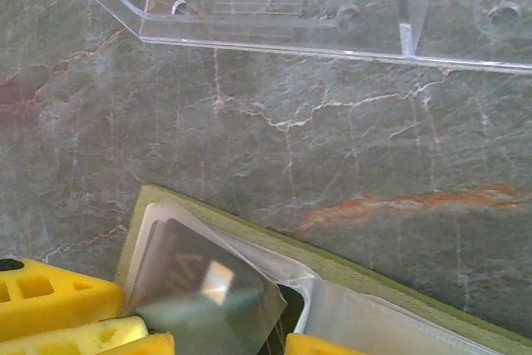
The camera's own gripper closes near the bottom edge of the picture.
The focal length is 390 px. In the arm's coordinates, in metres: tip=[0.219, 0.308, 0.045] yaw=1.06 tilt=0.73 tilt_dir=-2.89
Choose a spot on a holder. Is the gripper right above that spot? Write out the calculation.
Holder: at (355, 263)
Where the gripper would land: (268, 333)
Gap right in the image ≈ 0.022 m
Gap up in the image ≈ 0.019 m
Image right, in the arm's axes = (cos(yaw), sin(yaw)) = (cos(1.06), sin(1.06)) = (0.489, 0.872)
Image up, in the arm's axes = (-sin(yaw), cos(yaw)) = (-0.872, 0.489)
Move = gap right · image right + gap up · image up = 0.022 · (0.489, 0.872) + 0.019 · (-0.872, 0.489) = (-0.006, 0.028) m
Goal = tip + move = (0.219, 0.308) + (-0.006, 0.028) = (0.213, 0.336) m
Distance to move = √((-0.006)² + 0.028²) = 0.029 m
Lined up (within 0.02 m)? 0.029 ≥ 0.02, so no
